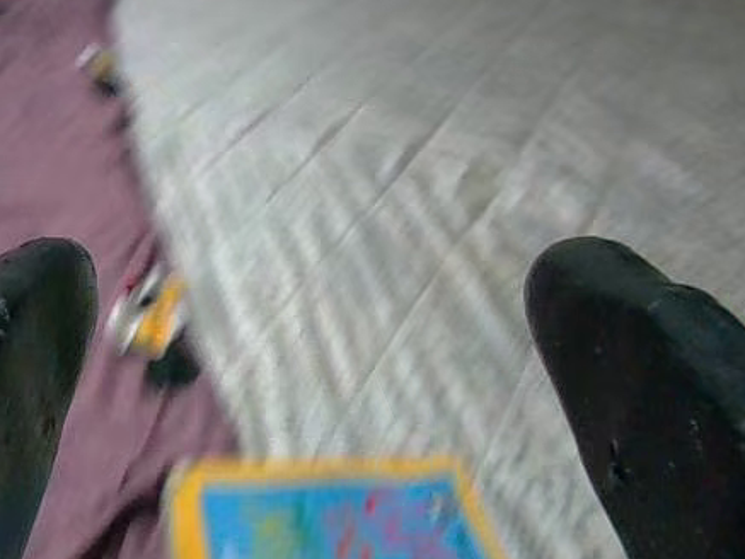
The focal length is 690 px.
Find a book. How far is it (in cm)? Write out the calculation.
Pixel: (343, 549)
Edge pixels: (173, 548), (502, 548)
Apparent size = 502 - 173 = 329 px
True size ≈ 18.3 cm
Distance = focal length * true size / apparent size = 690 * 18.3 / 329 = 38.4 cm
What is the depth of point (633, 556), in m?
0.08
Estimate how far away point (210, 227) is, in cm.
64.1
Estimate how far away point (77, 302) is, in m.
0.10
